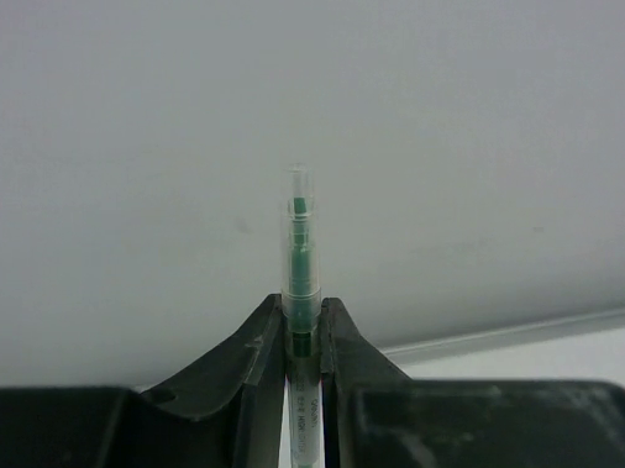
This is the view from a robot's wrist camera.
How much distance separates the camera from the point at [59, 348]? A rough figure will do. 64 cm or so.
Now determine: the point at [476, 29] or the point at [494, 253], which is farther from the camera? It would be the point at [494, 253].
How far is the point at [1, 145] from where the picture was taken? A rough figure will do. I'd estimate 51 cm.
